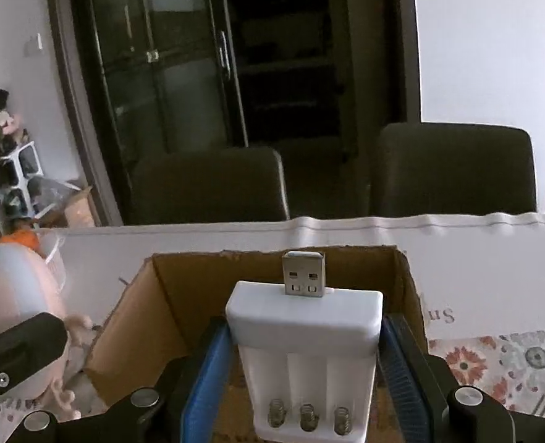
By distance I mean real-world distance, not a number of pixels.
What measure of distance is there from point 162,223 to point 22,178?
4.446 feet

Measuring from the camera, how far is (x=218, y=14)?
1.38 meters

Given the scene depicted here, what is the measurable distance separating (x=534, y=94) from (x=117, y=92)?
181.9cm

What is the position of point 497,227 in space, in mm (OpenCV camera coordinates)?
(379, 10, 566)

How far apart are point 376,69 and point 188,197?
1.08 metres

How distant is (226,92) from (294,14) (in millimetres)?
441

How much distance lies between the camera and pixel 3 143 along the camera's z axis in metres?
1.53

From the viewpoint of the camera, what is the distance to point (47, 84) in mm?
1557

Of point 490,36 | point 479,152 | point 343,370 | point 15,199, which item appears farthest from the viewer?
point 15,199

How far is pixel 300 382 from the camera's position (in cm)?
11.4

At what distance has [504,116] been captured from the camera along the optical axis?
1.24m

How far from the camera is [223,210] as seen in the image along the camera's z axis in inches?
30.03

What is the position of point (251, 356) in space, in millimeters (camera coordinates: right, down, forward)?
(-7, 43, 115)

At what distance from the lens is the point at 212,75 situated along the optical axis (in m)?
1.52

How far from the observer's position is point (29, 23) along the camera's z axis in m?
1.41

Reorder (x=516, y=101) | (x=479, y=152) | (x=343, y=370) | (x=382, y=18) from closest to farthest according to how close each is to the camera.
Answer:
1. (x=343, y=370)
2. (x=479, y=152)
3. (x=516, y=101)
4. (x=382, y=18)

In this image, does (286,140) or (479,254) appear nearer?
(479,254)

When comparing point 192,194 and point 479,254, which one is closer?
point 479,254

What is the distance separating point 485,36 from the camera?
111.1 centimetres

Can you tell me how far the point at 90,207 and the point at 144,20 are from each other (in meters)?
0.96

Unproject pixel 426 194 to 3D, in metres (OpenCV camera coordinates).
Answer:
(0.334, -0.060, 0.780)

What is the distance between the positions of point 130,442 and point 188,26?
1657 millimetres

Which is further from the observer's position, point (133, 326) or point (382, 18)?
point (382, 18)
